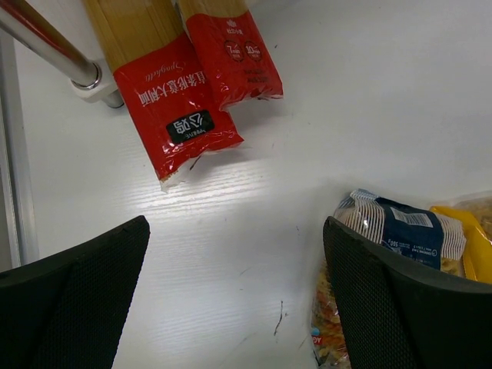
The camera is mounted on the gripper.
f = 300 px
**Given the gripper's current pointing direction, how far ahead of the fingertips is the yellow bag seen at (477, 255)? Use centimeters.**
6.9

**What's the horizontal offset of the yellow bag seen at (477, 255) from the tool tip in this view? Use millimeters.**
right: 257

